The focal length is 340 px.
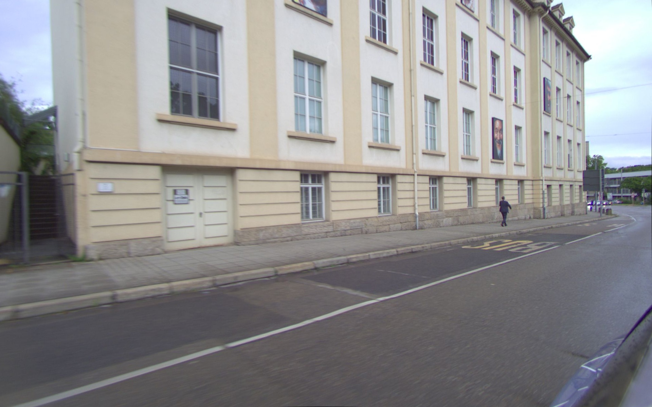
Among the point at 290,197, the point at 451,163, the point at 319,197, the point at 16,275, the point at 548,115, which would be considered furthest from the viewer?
the point at 548,115

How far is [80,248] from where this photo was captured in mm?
8334

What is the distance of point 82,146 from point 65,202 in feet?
4.74

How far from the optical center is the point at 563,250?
10634mm

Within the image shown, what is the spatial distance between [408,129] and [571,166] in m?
28.2

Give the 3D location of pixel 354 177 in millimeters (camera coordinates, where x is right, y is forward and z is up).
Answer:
(1430, 14634, 910)

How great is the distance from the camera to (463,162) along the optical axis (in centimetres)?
2139

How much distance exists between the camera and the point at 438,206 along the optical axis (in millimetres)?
19866

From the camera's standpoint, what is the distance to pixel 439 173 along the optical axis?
19.1 metres

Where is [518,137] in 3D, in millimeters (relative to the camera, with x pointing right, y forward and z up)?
(16693, 28635, 5079)

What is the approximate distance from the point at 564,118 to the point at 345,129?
31291mm

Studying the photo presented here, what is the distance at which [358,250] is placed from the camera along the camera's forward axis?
10.2 m

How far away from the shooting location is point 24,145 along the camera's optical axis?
17.2 m

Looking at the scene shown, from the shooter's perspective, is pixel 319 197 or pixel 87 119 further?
pixel 319 197

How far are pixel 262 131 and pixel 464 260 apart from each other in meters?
7.52

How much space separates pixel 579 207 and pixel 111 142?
4467cm

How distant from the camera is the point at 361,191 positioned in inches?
588

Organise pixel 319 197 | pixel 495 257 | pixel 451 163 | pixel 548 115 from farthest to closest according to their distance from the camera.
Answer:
pixel 548 115
pixel 451 163
pixel 319 197
pixel 495 257

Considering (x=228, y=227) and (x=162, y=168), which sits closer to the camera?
(x=162, y=168)

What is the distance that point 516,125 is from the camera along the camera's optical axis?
90.0 ft

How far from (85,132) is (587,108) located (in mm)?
50082

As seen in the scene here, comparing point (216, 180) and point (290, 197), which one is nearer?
point (216, 180)

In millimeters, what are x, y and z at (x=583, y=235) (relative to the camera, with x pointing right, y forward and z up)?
(11722, 15090, -1563)
